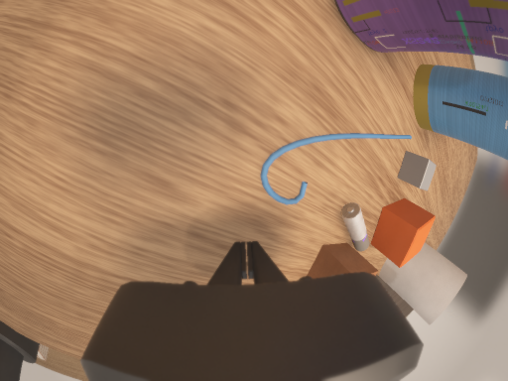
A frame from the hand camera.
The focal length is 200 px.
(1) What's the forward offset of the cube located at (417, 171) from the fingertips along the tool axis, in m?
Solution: About 0.027 m
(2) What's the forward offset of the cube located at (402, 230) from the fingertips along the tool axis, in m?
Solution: About 0.017 m
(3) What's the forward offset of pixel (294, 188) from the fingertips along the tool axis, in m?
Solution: About 0.011 m
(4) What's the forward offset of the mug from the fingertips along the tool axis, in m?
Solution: About 0.009 m
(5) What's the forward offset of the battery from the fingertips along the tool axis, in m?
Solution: About 0.014 m
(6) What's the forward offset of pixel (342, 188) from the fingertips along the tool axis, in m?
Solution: About 0.023 m
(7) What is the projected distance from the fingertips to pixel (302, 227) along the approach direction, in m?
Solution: About 0.016 m
